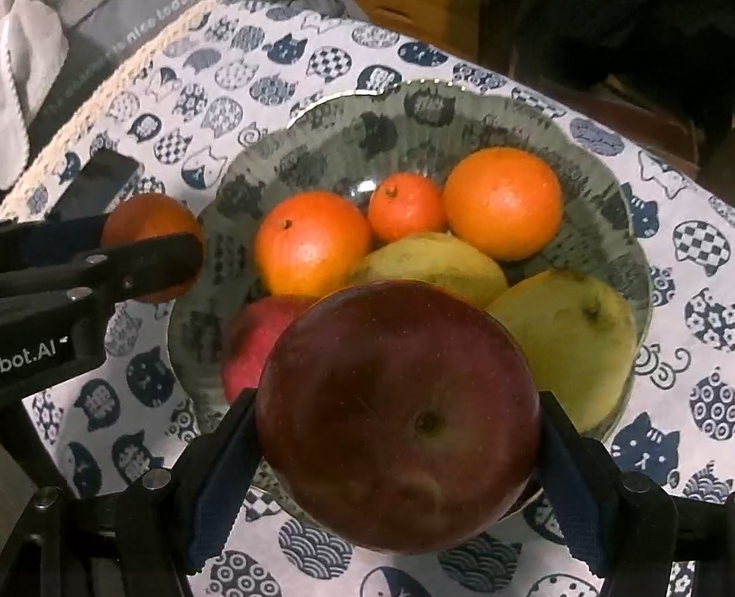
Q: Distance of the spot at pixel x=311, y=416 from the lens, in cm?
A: Approximately 8.9 cm.
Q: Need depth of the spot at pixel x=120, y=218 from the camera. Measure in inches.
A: 5.6 in from the camera.
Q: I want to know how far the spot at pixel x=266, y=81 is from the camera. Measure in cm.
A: Maybe 31.3 cm.
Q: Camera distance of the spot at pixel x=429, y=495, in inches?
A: Maybe 3.3 in.
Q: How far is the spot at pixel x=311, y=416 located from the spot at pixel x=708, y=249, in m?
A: They're about 0.245 m apart.
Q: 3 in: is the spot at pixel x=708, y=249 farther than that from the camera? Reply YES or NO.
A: YES
